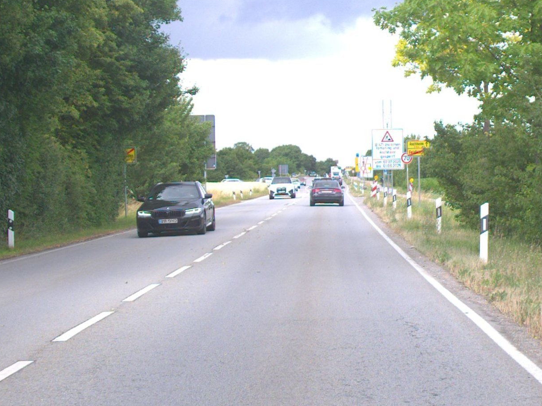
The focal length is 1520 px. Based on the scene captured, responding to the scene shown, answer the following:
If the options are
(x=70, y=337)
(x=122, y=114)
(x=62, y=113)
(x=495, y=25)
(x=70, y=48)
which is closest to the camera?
(x=70, y=337)

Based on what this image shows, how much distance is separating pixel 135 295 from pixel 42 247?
1603cm

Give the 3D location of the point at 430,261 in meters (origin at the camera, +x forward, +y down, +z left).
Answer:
(26.58, 1.02, -2.79)

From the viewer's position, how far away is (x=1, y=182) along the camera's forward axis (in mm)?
35096

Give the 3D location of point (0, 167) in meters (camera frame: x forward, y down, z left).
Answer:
(35.32, -0.82, 6.22)

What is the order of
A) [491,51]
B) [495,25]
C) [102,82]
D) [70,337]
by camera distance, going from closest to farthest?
[70,337] → [495,25] → [491,51] → [102,82]

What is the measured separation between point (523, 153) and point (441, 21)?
3.38 m

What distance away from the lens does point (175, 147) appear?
6977 cm

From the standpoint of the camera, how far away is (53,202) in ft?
135

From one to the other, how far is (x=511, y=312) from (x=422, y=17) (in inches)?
523

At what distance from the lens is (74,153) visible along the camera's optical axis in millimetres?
42124

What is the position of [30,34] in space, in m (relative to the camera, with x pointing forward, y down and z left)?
(30.20, -3.31, 4.75)

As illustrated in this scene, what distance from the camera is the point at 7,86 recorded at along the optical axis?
3344 centimetres

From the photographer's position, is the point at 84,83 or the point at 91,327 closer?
the point at 91,327

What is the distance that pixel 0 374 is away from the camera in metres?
11.9

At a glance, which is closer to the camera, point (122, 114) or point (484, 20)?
point (484, 20)

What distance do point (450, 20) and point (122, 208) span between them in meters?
29.4

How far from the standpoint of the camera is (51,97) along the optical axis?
121ft

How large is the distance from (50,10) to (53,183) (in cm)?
763

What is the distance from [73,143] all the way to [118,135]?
509 centimetres

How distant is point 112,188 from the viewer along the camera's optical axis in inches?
1968

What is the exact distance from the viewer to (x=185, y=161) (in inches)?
3008

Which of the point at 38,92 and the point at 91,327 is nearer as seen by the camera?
the point at 91,327
